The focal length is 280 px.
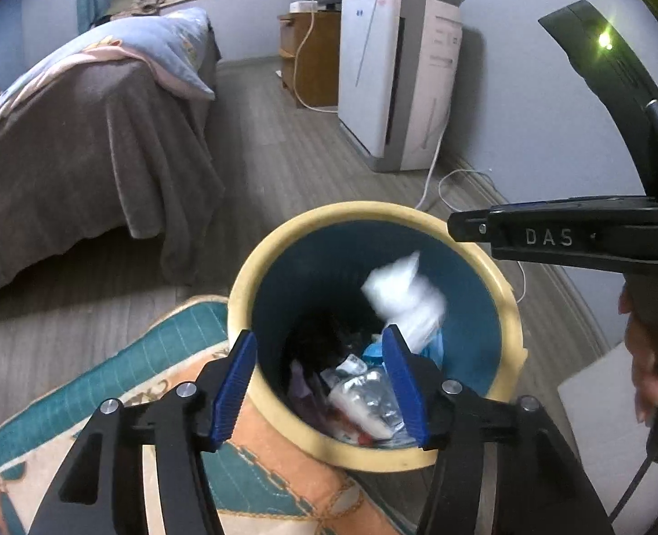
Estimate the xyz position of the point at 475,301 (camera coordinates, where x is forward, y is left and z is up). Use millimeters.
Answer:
(265, -155, -35)

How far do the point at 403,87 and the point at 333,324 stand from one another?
0.640m

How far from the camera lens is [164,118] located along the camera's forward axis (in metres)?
0.390

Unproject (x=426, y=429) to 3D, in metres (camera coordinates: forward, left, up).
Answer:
(0.063, -0.026, -0.044)

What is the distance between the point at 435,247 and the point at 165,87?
0.510 m

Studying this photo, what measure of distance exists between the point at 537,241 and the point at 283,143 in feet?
3.269

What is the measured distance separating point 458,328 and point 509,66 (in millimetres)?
690

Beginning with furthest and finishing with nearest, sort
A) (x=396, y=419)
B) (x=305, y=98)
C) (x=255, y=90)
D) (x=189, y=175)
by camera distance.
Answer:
1. (x=255, y=90)
2. (x=305, y=98)
3. (x=189, y=175)
4. (x=396, y=419)

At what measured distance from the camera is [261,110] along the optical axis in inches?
46.78

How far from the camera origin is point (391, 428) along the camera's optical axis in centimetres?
31.7

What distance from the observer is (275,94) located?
4.490 ft

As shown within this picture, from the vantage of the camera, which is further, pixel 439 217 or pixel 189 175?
pixel 439 217

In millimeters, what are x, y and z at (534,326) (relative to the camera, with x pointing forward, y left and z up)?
(496, -466, -133)

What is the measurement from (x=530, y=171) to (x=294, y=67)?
105.5 centimetres

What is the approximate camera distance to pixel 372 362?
1.101 ft

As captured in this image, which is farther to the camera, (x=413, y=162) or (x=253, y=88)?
(x=253, y=88)

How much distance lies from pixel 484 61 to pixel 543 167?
0.344 m

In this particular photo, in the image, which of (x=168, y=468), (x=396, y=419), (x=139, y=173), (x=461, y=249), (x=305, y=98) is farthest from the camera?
(x=305, y=98)

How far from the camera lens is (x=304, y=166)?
32.88 inches

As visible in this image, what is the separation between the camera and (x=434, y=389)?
7.8 centimetres

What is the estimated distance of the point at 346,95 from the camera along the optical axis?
855 millimetres

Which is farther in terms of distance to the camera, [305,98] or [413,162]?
[305,98]

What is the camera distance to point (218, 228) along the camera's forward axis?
2.129 feet
